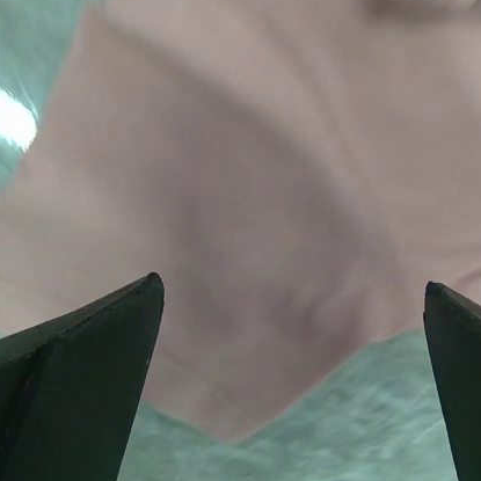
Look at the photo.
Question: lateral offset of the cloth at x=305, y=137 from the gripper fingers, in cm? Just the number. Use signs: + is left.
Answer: -0.3

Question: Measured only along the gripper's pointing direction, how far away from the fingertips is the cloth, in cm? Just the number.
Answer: 8.2

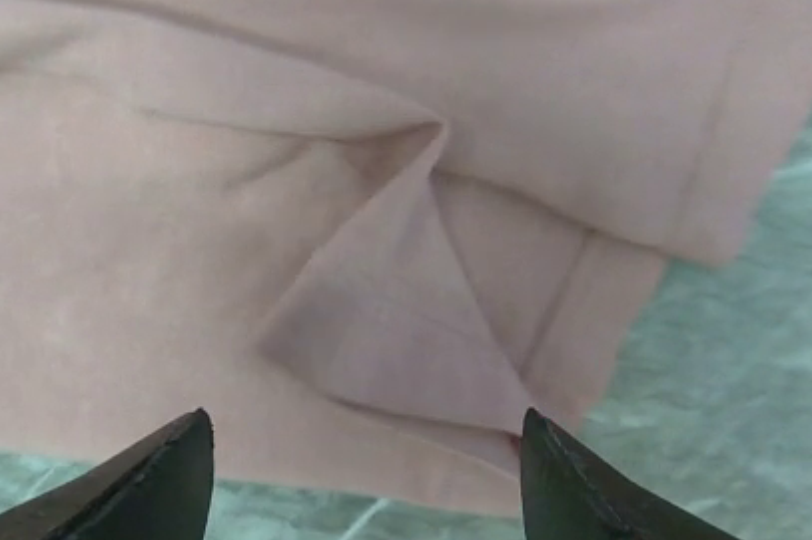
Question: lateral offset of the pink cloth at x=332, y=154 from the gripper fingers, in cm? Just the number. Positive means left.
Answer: 0.9

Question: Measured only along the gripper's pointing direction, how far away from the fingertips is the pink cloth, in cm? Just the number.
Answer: 7.2

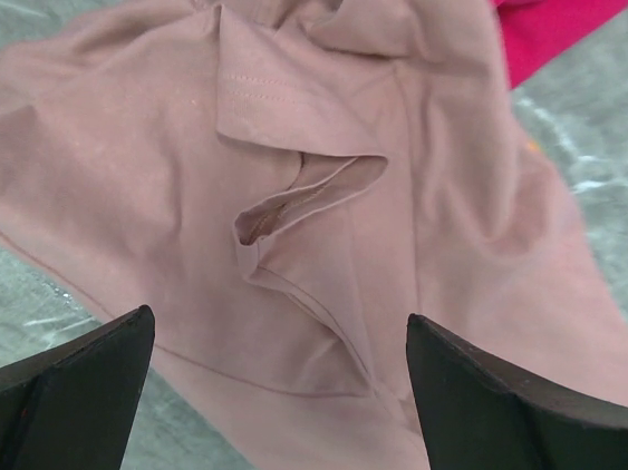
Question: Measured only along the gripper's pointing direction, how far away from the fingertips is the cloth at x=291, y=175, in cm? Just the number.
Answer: 9.6

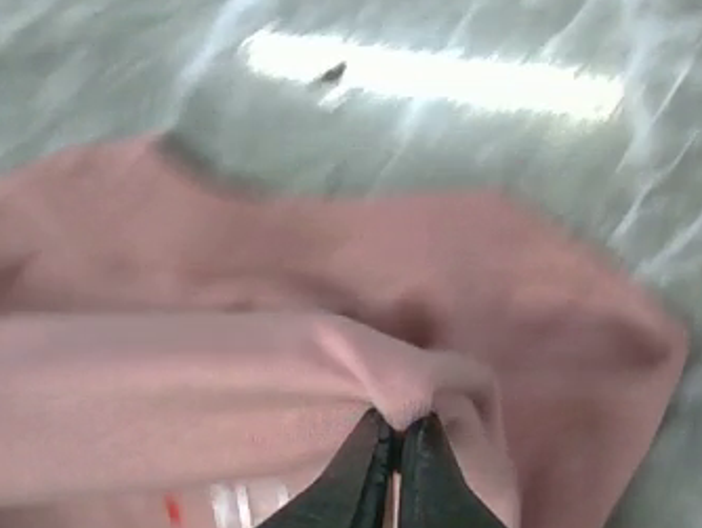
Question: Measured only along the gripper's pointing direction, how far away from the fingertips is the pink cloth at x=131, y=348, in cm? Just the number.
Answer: 3.6

